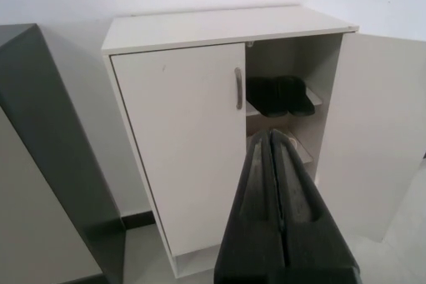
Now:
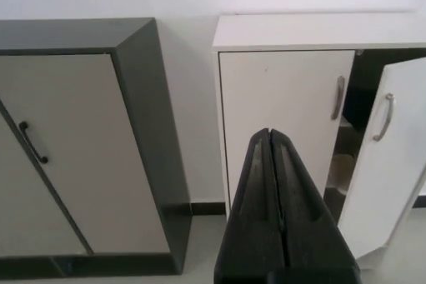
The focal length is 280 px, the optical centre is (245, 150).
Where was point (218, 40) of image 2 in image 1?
[109, 43]
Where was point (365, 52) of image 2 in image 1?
[255, 44]
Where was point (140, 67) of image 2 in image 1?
[24, 78]
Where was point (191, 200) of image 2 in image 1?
[121, 214]
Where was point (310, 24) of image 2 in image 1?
[205, 21]
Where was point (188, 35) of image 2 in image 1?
[82, 41]
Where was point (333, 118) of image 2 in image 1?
[238, 108]
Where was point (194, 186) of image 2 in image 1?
[120, 198]
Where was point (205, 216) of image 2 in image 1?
[139, 228]
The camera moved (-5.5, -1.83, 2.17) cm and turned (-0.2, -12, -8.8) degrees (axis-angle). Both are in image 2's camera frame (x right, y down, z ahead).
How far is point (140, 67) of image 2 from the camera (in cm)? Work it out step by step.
Same point in image 1: (24, 78)
Lens distortion: small
Corrected for the turn = (24, 78) rotated by (0.2, 12, 8.8) degrees = (118, 61)
Disparity in x = 118 − 140 = -22 px
Pixels from centre = 118 − 245 = -127 px
Depth = (focal length × move right − pixels from centre × move ahead) / disparity = (280 × (-5.5) − (-127) × 2.17) / (-22) = (-1540 − (-275.59)) / (-22) = -1264.41 / (-22) = 57.5 cm
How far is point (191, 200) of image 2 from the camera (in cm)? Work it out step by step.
Same point in image 1: (121, 214)
Lens distortion: small
Corrected for the turn = (121, 214) rotated by (0.2, 12, 8.8) degrees = (178, 195)
Disparity in x = 178 − 191 = -13 px
Pixels from centre = 178 − 245 = -67 px
Depth = (focal length × move right − pixels from centre × move ahead) / disparity = (280 × (-5.5) − (-67) × 2.17) / (-13) = (-1540 − (-145.39)) / (-13) = -1394.61 / (-13) = 107.3 cm
